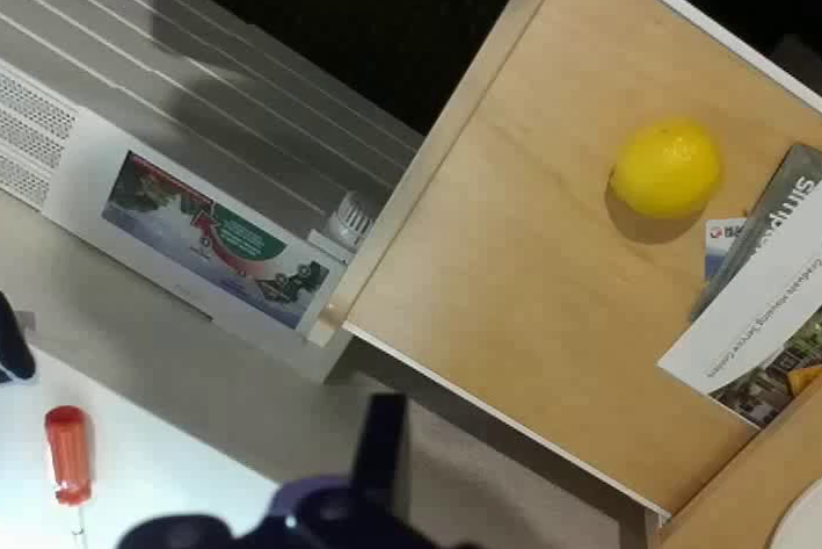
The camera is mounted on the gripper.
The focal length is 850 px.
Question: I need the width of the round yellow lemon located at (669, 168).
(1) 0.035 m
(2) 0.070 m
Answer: 2

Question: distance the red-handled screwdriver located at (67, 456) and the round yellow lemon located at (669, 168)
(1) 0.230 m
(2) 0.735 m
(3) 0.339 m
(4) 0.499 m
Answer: 4

